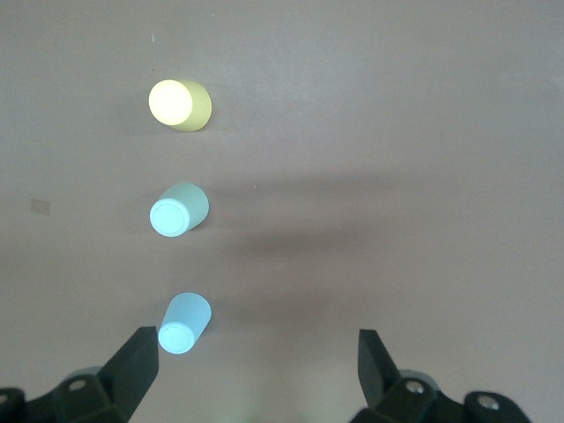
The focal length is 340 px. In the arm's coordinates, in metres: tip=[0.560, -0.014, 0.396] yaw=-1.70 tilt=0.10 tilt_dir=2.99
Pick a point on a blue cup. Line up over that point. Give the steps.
Blue cup: pixel (182, 323)
Going straight down, the gripper lands at: (275, 196)
Error right in the image ≈ -0.142 m
Error up in the image ≈ -0.182 m
Image right, in the arm's axes = (cos(yaw), sin(yaw)) = (cos(-1.70), sin(-1.70)) = (-0.129, -0.992)
Image up, in the arm's axes = (-sin(yaw), cos(yaw)) = (0.992, -0.129)
Move = error right × image right + error up × image up = -0.142 × (-0.129, -0.992) + (-0.182) × (0.992, -0.129) = (-0.162, 0.164) m
Goal = tip + move = (0.560, -0.014) + (-0.162, 0.164) = (0.398, 0.150) m
Length of the move = √((-0.162)² + 0.164²) = 0.231 m
Lined up before the move (within 0.02 m)? 0.231 ≥ 0.02, so no
